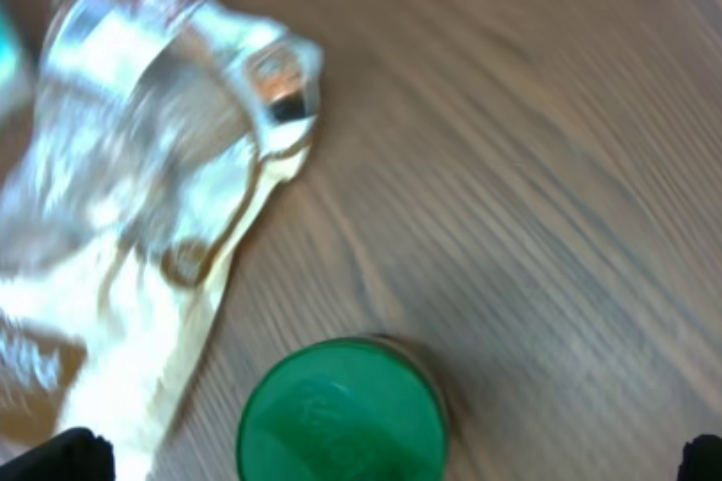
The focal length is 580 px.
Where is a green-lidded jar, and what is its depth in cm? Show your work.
Location: (343, 428)
Edges: (236, 459), (446, 438)
Size in the image = sqrt((446 - 236)**2 + (459 - 438)**2) = 211 px
Real size ~ 6.4 cm
Distance = focal length * real size / size in the image = 580 * 6.4 / 211 = 17.6 cm
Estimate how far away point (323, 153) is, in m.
0.280
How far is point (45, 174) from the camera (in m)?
0.252
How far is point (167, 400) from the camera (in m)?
0.258
